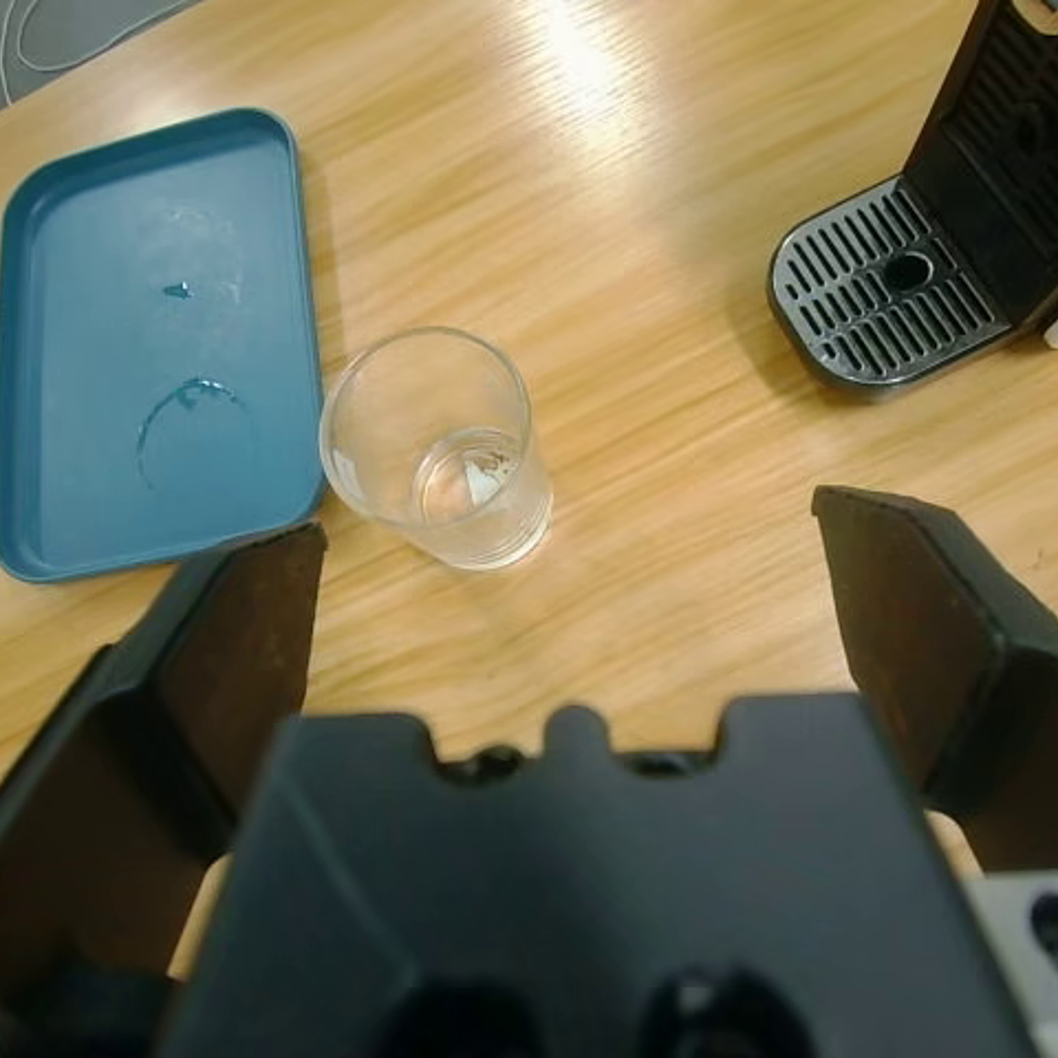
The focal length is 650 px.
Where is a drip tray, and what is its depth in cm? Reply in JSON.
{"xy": [878, 298], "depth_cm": 26.7}
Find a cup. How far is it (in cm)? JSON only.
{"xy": [428, 450], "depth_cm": 30.3}
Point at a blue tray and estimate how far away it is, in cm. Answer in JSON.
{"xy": [153, 386], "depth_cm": 32.5}
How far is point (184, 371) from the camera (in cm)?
32.5
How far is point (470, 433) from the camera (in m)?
0.302
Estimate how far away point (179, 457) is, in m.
0.316
